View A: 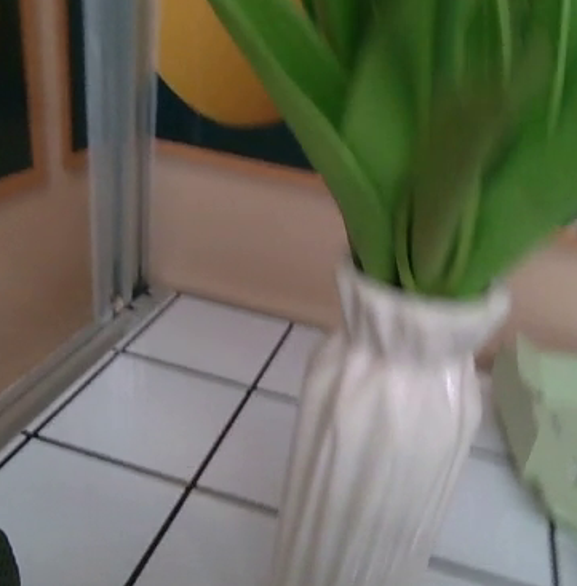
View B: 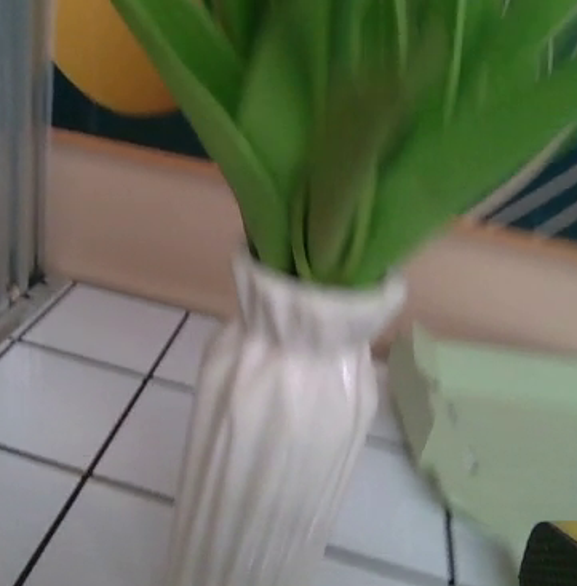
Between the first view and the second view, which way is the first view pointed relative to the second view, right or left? Left
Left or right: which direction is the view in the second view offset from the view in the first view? Right
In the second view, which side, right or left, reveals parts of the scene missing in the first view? Right
